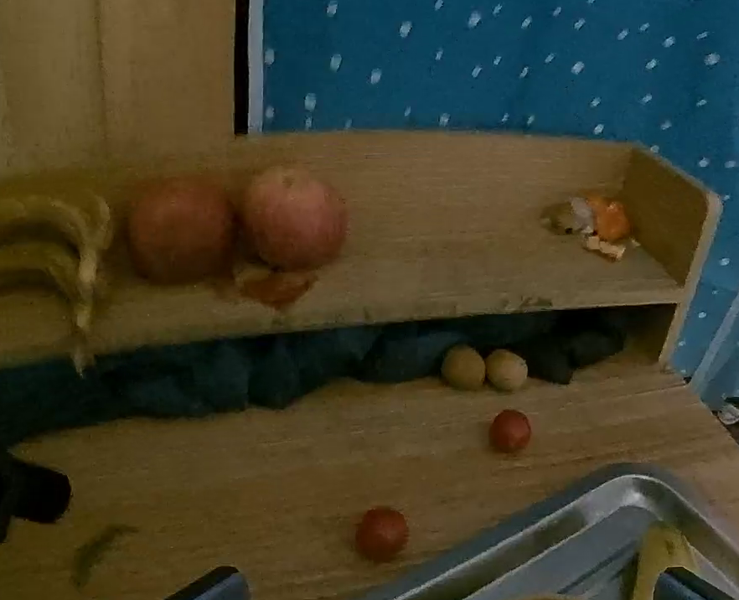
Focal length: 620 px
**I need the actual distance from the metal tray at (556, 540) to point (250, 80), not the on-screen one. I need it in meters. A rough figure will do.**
About 0.34m.

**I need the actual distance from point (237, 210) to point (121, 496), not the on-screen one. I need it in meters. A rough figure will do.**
About 0.18m.

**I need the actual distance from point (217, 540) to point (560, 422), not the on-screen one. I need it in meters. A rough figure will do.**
About 0.22m.

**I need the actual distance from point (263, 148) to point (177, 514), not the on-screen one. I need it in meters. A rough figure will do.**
About 0.23m.

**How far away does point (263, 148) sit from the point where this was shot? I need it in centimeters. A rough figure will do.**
About 40cm.

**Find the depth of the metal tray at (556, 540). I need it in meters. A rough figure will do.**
About 0.29m.

